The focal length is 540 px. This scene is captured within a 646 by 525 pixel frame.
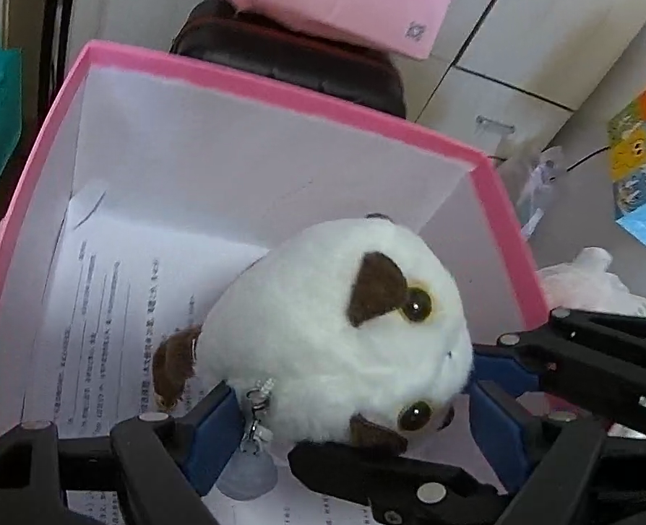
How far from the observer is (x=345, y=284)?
0.135 m

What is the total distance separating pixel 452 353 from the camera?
0.139 m

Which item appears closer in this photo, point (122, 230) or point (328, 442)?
point (328, 442)

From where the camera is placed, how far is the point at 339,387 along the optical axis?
13.1cm

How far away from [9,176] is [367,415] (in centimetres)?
103.5

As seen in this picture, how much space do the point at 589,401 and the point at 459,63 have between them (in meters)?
0.929

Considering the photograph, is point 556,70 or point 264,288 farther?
point 556,70

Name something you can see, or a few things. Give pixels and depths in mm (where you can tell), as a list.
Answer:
- round white plush toy (339,340): 132 mm
- small pale round charm (246,473)
- dark suitcase (290,58): 719 mm
- open pink box (230,79): 223 mm

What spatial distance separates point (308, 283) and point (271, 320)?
1.4cm

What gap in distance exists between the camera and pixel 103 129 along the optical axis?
0.233m

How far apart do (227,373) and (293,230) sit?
161 mm

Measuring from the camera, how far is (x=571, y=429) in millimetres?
95

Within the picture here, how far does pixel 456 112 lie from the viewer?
1.068 metres

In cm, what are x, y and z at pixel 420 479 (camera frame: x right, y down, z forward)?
(2.4, 5.4, 12.4)

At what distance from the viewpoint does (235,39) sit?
0.699 meters

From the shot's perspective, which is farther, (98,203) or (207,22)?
(207,22)

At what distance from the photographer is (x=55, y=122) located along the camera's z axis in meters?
0.173

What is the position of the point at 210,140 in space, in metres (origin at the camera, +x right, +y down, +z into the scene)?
(-0.053, -0.057, 0.246)
